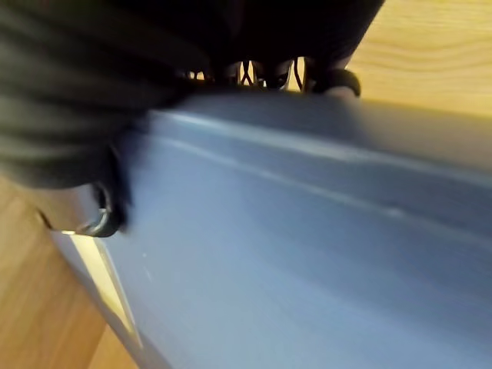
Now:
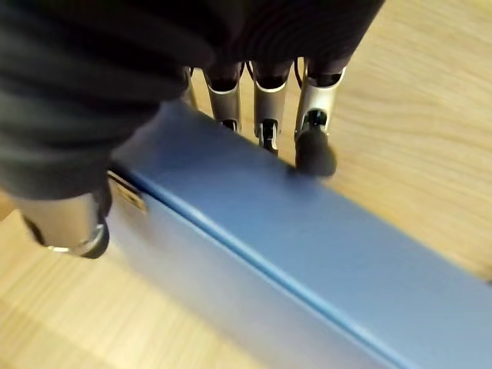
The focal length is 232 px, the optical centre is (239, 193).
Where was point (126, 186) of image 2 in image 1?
moved
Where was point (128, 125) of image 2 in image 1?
on the gripper
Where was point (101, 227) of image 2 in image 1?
on the gripper
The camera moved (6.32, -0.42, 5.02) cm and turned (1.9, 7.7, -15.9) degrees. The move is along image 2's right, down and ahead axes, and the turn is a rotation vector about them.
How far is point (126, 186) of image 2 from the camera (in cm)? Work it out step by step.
In image 1: it moved, so can't triangulate
Depth by eye ≈ 9.2 cm
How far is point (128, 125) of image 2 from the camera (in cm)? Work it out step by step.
In image 1: it moves with the camera, so can't triangulate
Depth by eye ≈ 5.7 cm
